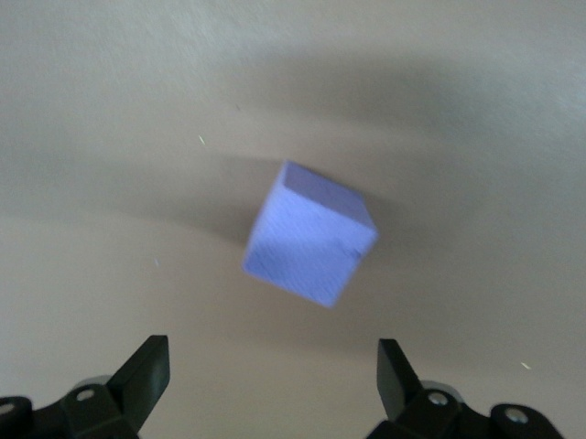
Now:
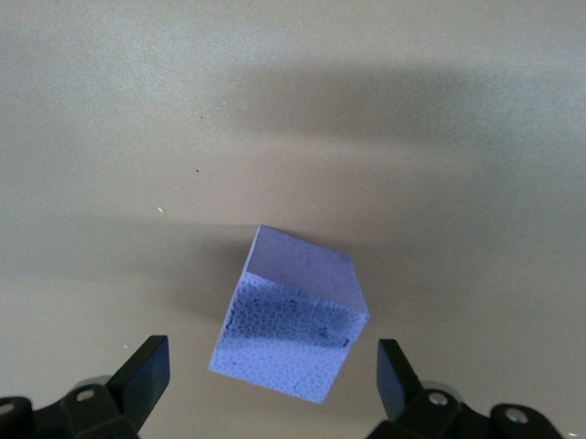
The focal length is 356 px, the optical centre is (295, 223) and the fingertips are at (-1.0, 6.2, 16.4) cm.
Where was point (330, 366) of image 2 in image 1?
[340, 273]
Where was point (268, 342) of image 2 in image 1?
[291, 248]
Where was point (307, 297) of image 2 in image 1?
[327, 212]
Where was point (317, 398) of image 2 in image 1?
[327, 302]
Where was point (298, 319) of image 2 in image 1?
[319, 230]
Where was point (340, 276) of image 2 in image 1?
[353, 205]
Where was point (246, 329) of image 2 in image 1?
[275, 234]
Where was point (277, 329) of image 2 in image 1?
[300, 237]
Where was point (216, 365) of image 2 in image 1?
[247, 266]
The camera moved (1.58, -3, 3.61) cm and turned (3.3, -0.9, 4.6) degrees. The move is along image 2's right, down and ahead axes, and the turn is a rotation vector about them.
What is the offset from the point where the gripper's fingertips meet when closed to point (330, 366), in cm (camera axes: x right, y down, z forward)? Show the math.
Match in image 1: (340, 273)
Lens distortion: small
Corrected for the turn = (340, 273) rotated by (-3.3, 0.9, -4.6) degrees = (351, 290)
Shift in y = 290 - 366 = -76 px
Pixels from centre = 290 - 223 = 67 px
Depth = (focal length * move down - pixels from centre * move ahead) / shift = (356 * (-3) - 67 * 3.61) / (-76) = (-1068 - 241.87) / (-76) = -1309.87 / (-76) = 17.2 cm
Right of the camera = (x - centre x) * depth / focal length = (330 - 295) * 17.2 / 356 = 1.7 cm
Down from the camera = (y - centre y) * depth / focal length = (366 - 223) * 17.2 / 356 = 6.9 cm
From the fingertips = (right, down, depth) - fingertips = (1.7, 6.9, 17.2) - (-1.0, 6.2, 16.4) = (2.7, 0.7, 0.8) cm
Would the fingertips close on that exact spot? maybe
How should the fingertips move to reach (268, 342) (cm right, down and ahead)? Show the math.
Match in image 1: (291, 248)
Lens distortion: small
Corrected for the turn = (291, 248) rotated by (-3.3, 0.9, -4.6) degrees = (299, 269)
Shift in y = 269 - 342 = -73 px
Pixels from centre = 269 - 223 = 46 px
Depth = (focal length * move down - pixels from centre * move ahead) / shift = (356 * (-3) - 46 * 3.61) / (-73) = (-1068 - 166.06) / (-73) = -1234.06 / (-73) = 16.9 cm
Right of the camera = (x - centre x) * depth / focal length = (268 - 295) * 16.9 / 356 = -1.3 cm
Down from the camera = (y - centre y) * depth / focal length = (342 - 223) * 16.9 / 356 = 5.6 cm
From the fingertips = (right, down, depth) - fingertips = (-1.3, 5.6, 16.9) - (-1.0, 6.2, 16.4) = (-0.3, -0.6, 0.5) cm
Would the fingertips close on that exact spot? maybe
